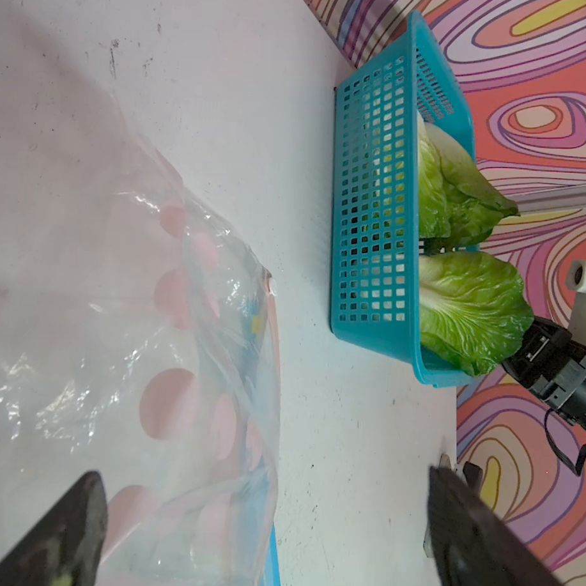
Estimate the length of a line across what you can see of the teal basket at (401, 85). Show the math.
Physical size ≈ 30.6 cm
Edges: (402, 360), (403, 34)
Size in pixels = √((403 − 402)² + (360 − 34)²) = 326 px
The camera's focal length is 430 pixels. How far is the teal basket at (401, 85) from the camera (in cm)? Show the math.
Depth = focal length × physical size / size in pixels = 430 × 30.6 / 326 = 40.4 cm
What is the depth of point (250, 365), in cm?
35.1
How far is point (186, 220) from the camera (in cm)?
30.9
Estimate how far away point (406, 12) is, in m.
0.52
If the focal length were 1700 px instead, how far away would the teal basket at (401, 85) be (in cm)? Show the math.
Depth = focal length × physical size / size in pixels = 1700 × 30.6 / 326 = 159.6 cm
